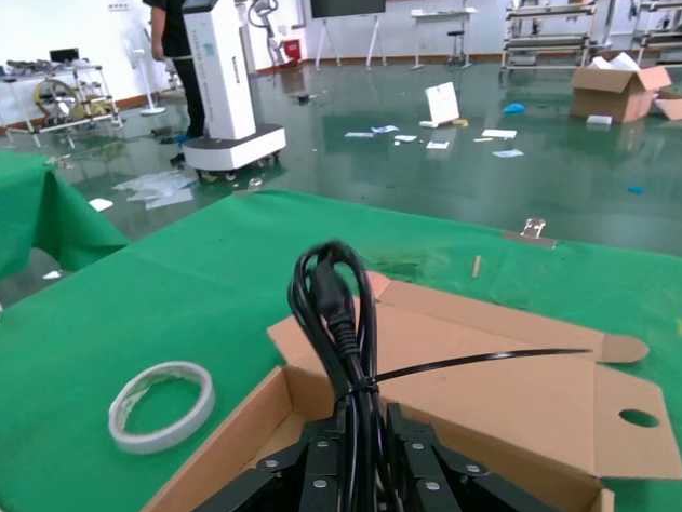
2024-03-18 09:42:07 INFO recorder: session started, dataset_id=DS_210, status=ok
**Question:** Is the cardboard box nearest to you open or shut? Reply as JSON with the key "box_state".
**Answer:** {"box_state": "open"}

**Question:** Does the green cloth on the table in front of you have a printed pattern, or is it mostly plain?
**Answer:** The green cloth is mostly plain, with no printed pattern.

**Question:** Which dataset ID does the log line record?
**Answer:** The log line records the dataset ID DS_210.

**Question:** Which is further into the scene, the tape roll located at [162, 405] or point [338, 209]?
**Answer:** point [338, 209]

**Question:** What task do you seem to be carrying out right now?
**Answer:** I seem to be packing a bundled black cable into a cardboard box, or taking it out of one.

